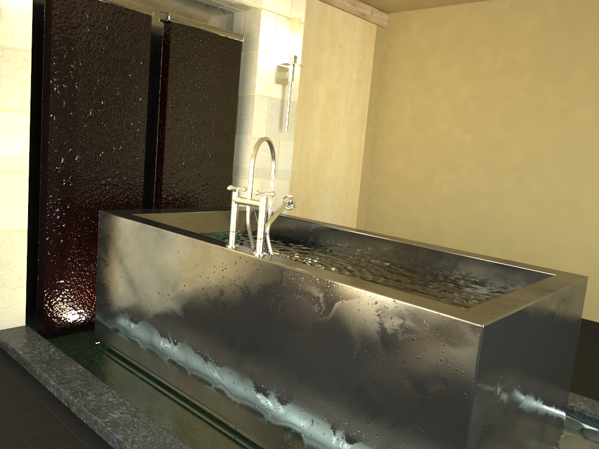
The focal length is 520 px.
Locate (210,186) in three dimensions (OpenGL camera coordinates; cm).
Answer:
(-63, 21, -366)

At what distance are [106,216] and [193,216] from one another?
49 centimetres

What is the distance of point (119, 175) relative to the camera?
314cm

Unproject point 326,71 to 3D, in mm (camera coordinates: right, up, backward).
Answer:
(249, 1355, -4843)

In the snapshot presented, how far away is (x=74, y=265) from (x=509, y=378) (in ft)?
7.96

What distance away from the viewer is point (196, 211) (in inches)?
121

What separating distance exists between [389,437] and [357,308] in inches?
15.7

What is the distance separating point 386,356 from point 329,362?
0.78ft

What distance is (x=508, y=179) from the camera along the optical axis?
4.65 metres

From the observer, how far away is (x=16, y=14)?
2585mm

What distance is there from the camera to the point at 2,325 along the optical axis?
2758mm

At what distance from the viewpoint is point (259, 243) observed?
2.00m

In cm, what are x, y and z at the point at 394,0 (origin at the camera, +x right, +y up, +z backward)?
(91, 206, -495)

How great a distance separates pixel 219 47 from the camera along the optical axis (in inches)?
139

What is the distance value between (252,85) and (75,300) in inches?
75.8

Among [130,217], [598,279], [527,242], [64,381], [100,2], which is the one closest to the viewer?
[64,381]

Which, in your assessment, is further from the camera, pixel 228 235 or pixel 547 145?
pixel 547 145

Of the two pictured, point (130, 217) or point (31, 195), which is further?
point (31, 195)

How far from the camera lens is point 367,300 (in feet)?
5.34

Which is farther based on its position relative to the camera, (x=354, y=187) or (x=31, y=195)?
(x=354, y=187)

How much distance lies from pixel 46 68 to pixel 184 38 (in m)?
0.90

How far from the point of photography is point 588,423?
2441 millimetres

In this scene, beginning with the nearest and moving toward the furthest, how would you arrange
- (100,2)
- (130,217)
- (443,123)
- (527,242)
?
(130,217) < (100,2) < (527,242) < (443,123)
